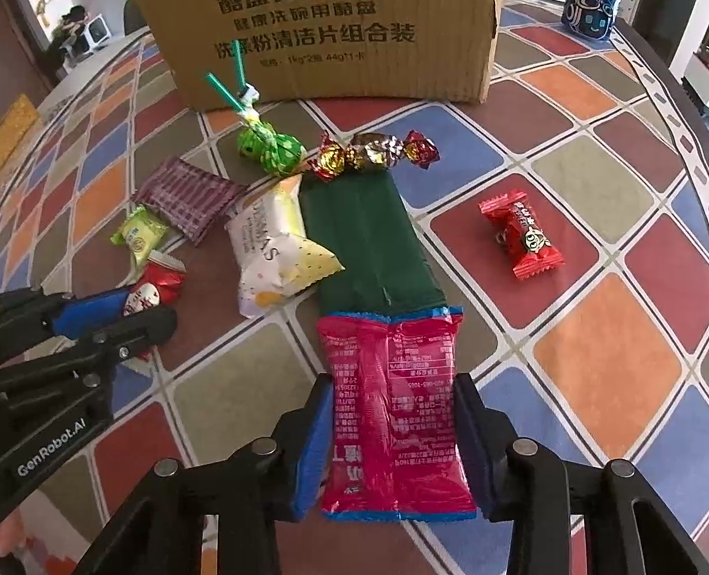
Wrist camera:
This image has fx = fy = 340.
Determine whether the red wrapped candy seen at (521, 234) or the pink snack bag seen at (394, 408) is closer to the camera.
pink snack bag
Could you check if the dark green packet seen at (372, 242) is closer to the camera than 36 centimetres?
yes
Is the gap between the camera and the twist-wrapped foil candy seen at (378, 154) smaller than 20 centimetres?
yes
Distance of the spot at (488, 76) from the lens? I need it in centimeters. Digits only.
16.7
